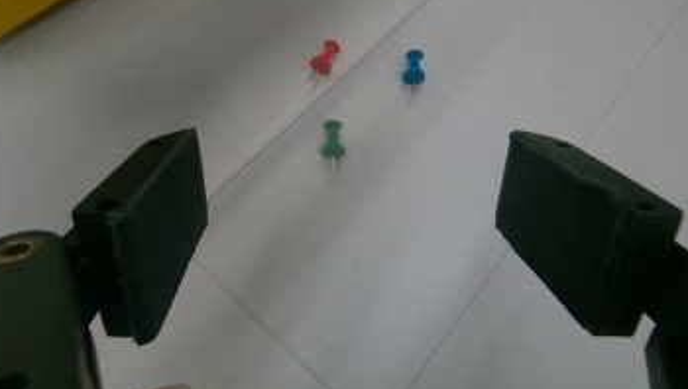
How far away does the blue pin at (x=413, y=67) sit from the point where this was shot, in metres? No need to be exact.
Around 0.18 metres
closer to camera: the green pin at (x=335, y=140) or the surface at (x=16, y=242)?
The surface at (x=16, y=242)
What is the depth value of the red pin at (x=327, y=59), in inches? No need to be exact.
Around 7 inches
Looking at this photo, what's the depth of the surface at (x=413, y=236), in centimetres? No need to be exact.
Around 16 centimetres
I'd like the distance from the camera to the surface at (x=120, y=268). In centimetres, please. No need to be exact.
Around 7 centimetres
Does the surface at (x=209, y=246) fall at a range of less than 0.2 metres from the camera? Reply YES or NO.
YES
